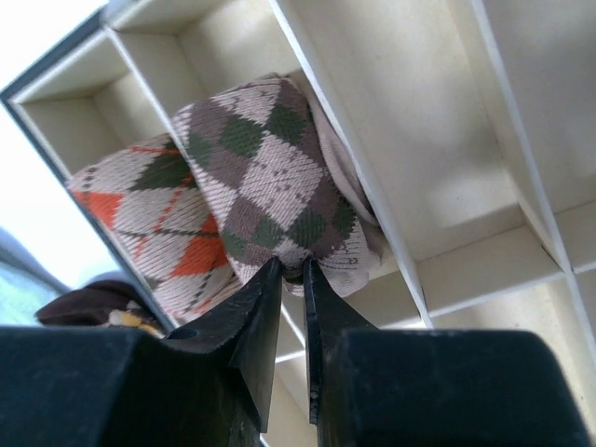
point (451, 76) camera depth	16 cm
point (565, 127) camera depth	16 cm
point (580, 255) camera depth	14 cm
point (29, 175) camera depth	22 cm
point (39, 283) camera depth	25 cm
point (435, 420) camera depth	3 cm
